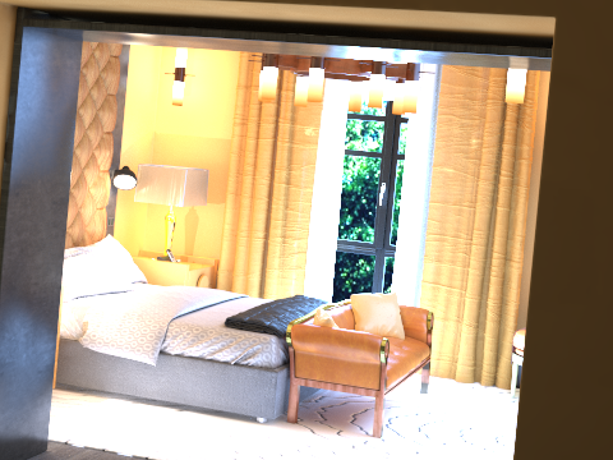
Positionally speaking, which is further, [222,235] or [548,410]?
[222,235]

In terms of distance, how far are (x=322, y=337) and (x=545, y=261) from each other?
9.67 feet

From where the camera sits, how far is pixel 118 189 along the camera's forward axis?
9.08 metres

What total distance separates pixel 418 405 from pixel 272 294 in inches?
72.5

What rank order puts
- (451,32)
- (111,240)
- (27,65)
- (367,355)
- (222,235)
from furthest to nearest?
(222,235)
(111,240)
(367,355)
(27,65)
(451,32)

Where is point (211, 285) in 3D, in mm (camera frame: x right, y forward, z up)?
(-788, 9378, -457)

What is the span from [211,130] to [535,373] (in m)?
5.83

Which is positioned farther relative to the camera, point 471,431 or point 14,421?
point 471,431

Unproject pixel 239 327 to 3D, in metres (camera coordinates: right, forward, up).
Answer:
(-0.41, 6.93, -0.59)

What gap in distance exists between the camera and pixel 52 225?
18.5 ft

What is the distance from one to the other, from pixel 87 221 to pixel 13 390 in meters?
3.13

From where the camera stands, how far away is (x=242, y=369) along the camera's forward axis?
268 inches

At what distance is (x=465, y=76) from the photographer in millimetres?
8663

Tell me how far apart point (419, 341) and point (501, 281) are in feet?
3.10

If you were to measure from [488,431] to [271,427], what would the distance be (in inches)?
56.0

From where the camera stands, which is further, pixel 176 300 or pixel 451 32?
pixel 176 300

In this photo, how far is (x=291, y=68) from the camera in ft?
23.3

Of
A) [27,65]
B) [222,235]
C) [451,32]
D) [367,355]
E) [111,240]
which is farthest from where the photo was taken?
[222,235]

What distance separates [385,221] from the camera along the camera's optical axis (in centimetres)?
929

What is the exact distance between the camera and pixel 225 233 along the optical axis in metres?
9.23

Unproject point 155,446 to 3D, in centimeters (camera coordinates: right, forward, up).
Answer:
(-81, 610, -115)

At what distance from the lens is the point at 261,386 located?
6.79m

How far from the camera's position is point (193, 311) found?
7471mm
